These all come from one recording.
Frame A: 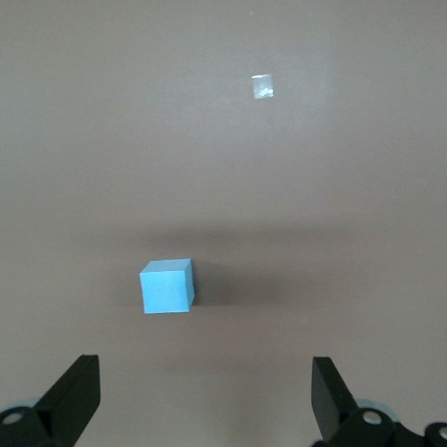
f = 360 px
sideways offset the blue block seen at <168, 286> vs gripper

left by 7.4 cm

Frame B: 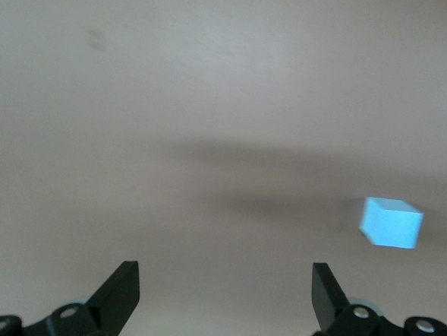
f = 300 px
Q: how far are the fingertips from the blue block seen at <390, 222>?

around 37.1 cm

